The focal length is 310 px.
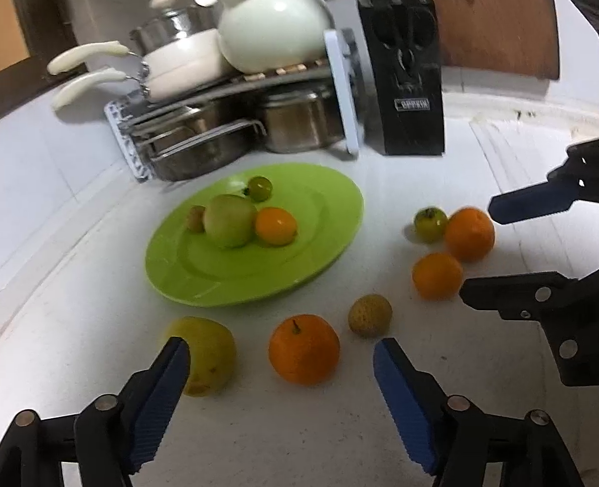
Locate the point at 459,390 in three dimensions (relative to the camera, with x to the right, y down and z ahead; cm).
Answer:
(9.3, 8.2, 14.5)

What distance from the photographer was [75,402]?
0.180 metres

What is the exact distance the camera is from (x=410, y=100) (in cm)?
33.0

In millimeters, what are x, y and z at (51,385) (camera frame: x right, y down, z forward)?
(-230, 130, 195)

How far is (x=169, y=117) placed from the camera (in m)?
0.390

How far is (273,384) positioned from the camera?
0.176 metres

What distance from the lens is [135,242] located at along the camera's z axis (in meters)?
0.356

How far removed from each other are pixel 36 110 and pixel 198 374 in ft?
1.570

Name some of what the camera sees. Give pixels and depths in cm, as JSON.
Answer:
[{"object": "green apple", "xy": [229, 221], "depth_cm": 26.1}, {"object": "green persimmon", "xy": [429, 224], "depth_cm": 23.0}, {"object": "green plate", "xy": [314, 247], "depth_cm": 25.2}, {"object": "small brown fruit", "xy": [194, 220], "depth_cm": 31.2}, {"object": "white pot", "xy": [275, 37], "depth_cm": 30.4}, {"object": "black knife block", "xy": [410, 81], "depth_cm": 31.6}]

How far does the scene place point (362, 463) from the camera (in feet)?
0.418

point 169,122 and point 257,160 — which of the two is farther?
point 257,160

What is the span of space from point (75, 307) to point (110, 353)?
0.112 m

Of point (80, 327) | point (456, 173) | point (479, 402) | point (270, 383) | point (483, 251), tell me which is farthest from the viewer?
point (456, 173)

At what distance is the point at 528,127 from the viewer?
40.0cm

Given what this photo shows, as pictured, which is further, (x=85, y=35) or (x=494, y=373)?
(x=85, y=35)

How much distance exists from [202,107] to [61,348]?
35.9cm

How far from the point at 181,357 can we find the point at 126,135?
0.502 metres

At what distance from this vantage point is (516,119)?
1.383ft
